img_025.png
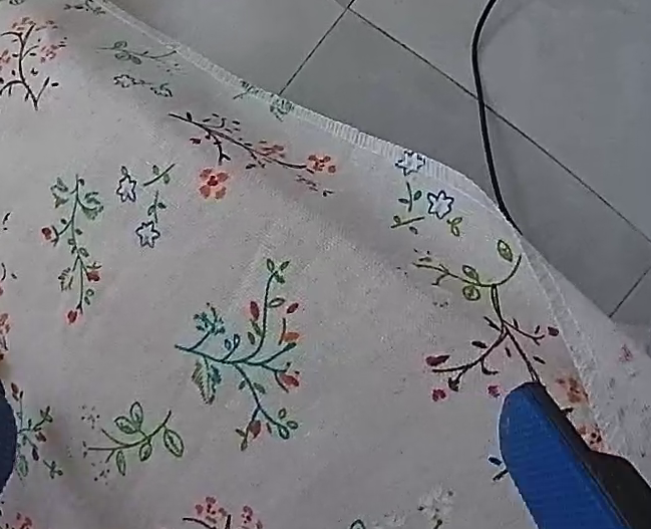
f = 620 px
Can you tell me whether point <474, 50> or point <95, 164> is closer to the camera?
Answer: point <95, 164>
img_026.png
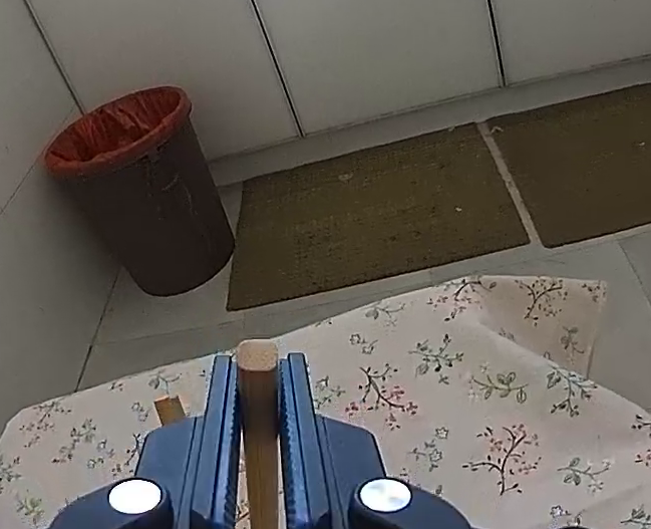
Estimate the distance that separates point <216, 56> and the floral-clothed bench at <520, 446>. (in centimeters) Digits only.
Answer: 89.7
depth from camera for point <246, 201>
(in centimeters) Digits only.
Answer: 122.5
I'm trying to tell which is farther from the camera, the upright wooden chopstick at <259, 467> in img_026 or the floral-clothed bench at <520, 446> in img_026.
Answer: floral-clothed bench
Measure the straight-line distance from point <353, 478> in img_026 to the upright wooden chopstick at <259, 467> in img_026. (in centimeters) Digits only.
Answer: 4.2
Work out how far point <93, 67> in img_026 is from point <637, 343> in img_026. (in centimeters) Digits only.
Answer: 102.8
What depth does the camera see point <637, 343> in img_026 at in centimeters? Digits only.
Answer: 72.9
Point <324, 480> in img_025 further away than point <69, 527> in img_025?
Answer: no
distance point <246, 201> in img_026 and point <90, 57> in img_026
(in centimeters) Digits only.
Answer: 41.8
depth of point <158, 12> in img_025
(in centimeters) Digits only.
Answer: 53.2
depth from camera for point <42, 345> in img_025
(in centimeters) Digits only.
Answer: 22.0
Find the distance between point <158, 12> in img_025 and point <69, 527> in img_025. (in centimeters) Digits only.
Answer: 47.1
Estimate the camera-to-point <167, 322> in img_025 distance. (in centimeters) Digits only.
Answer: 19.8
